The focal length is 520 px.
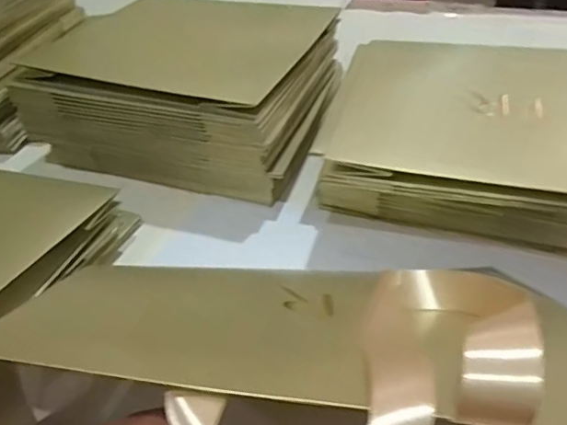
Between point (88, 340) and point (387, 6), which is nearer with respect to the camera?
point (88, 340)

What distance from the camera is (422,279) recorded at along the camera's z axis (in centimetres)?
31.6

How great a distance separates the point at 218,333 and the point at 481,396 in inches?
8.40

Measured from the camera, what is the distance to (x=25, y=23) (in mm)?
713

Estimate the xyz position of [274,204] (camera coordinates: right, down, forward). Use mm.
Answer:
(-10, -9, 575)

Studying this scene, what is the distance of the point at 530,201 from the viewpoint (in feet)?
1.473

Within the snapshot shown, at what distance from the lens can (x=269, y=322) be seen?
38.3cm

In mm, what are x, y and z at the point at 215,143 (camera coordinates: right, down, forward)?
(-69, -70, 531)

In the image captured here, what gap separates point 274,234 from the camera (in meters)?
0.537

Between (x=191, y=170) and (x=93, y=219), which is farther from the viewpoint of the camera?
(x=191, y=170)

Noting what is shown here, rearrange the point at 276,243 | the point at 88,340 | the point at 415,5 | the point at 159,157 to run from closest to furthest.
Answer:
the point at 88,340 < the point at 276,243 < the point at 159,157 < the point at 415,5

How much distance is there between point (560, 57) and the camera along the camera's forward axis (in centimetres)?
57.9

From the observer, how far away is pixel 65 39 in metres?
0.801

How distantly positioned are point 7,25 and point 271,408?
0.632 m

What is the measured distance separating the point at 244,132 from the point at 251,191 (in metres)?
0.076

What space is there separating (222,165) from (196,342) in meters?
0.237

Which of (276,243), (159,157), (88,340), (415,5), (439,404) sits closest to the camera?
(439,404)

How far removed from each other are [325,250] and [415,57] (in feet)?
0.930

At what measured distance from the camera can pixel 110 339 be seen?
0.307 metres

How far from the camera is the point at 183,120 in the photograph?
1.708ft

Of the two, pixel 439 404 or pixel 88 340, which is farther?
pixel 88 340

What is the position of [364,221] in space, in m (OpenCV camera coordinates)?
(0.084, 0.009, 0.551)
